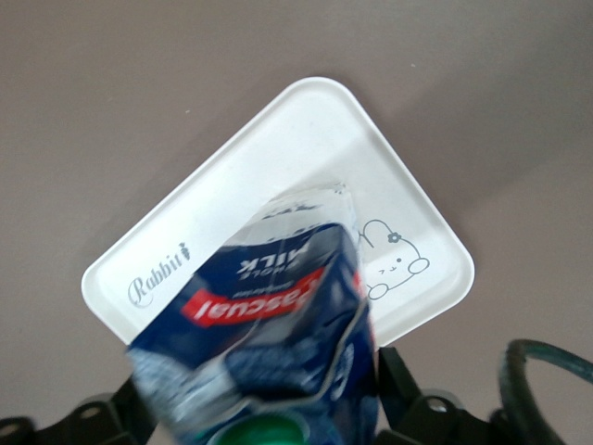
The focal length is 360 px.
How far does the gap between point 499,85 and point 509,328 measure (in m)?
0.20

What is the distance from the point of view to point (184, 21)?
0.857ft

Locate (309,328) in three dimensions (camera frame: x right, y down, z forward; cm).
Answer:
(0.3, 3.1, 10.6)

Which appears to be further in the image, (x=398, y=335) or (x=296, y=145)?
(x=398, y=335)

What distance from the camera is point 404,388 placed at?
116mm

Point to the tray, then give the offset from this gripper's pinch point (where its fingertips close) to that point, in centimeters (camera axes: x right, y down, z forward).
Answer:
(278, 149), offset (-0.5, -11.7, 11.4)

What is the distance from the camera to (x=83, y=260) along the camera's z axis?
1.106 ft

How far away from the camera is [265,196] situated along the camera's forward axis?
11.45 inches

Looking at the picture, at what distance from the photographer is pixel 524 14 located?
0.773 ft

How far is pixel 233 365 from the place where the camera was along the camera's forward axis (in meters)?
0.10

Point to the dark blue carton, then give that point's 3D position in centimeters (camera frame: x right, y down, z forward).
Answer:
[268, 324], at (-0.9, 3.0, 10.8)

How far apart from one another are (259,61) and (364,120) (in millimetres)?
89

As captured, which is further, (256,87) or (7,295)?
(7,295)

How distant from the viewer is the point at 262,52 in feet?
0.86

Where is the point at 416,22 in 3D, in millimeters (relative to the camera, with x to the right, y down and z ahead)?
(81, -138, 244)

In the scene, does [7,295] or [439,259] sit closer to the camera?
[439,259]

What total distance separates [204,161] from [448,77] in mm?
194

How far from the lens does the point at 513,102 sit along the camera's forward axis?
253 millimetres

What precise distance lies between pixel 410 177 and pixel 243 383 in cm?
21.9
